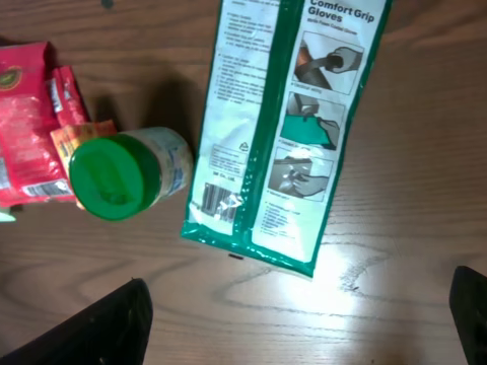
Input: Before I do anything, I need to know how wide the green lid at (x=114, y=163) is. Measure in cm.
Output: 6.8 cm
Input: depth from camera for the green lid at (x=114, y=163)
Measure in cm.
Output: 24.1 cm
